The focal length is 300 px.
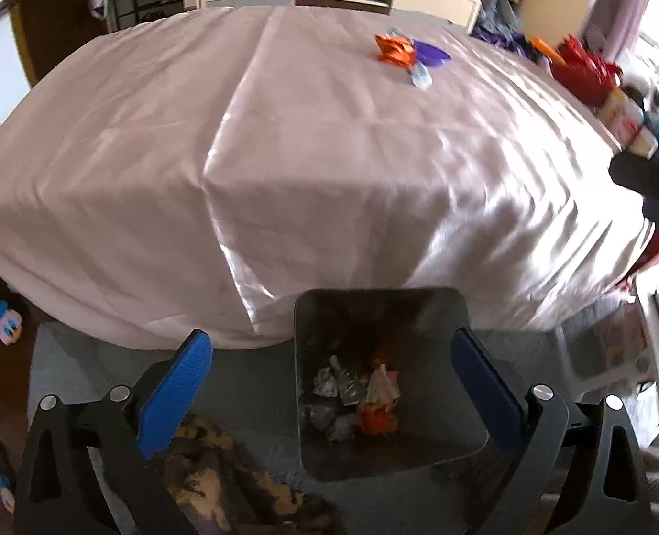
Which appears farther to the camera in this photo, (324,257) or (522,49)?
(522,49)

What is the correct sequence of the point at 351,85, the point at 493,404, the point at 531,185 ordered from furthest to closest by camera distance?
1. the point at 351,85
2. the point at 531,185
3. the point at 493,404

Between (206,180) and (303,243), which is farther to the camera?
(303,243)

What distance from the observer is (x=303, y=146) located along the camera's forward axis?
18.0 cm

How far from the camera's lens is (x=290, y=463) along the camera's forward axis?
1.287 ft

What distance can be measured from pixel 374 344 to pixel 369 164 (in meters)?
0.373

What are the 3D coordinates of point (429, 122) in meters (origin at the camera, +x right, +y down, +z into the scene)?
(0.084, -0.120, 0.215)

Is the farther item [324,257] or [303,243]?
[324,257]

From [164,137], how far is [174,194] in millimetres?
53

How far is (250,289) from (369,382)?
0.954 feet

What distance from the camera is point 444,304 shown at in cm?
31.8

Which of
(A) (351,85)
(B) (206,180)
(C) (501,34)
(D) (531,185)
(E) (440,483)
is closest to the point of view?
(B) (206,180)

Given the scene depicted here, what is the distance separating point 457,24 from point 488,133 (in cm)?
157.3

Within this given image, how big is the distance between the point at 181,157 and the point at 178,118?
0.052 meters

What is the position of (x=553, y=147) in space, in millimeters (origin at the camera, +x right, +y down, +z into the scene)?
(253, -131, 240)

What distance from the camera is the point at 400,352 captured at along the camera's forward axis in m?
0.456

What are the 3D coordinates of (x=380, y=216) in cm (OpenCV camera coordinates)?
(3.5, -3.5, 19.7)

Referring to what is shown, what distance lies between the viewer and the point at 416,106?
22.6 cm

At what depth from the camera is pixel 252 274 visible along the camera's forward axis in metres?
0.246

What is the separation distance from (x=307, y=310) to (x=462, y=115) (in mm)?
244

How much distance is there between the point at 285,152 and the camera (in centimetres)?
17.5

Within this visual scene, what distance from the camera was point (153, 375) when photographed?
0.246 feet

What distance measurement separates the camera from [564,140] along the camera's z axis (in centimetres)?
25.7
